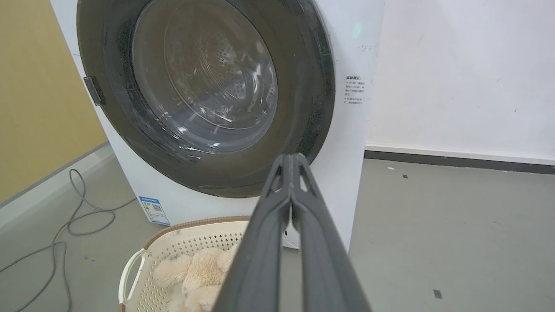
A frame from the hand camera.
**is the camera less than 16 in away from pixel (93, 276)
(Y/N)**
N.

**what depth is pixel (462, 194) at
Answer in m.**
0.812 m.

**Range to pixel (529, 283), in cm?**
53.8 cm.

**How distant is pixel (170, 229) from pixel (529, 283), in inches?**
34.9 in.

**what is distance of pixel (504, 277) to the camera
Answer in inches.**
22.0 in.

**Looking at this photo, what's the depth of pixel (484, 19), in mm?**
648 mm.

